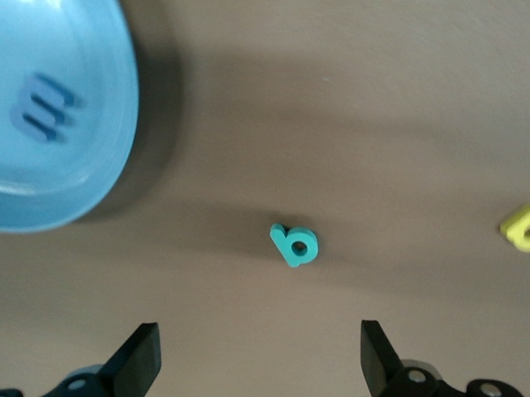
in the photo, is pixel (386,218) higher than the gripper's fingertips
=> Yes.
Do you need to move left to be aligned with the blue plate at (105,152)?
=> Yes.
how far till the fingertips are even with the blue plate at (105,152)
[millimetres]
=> 46 millimetres.
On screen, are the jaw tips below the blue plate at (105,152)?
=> Yes.
